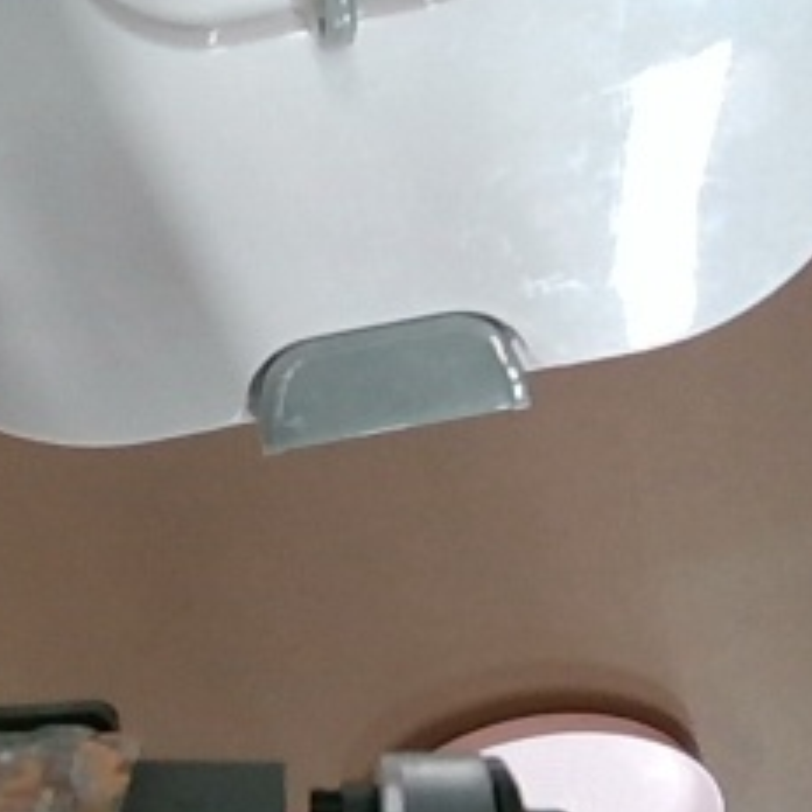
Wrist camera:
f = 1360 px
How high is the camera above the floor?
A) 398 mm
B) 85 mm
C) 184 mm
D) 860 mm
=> A
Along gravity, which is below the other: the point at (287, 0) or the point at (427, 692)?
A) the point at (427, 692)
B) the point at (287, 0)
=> A
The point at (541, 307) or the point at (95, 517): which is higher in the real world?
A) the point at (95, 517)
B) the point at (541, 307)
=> B
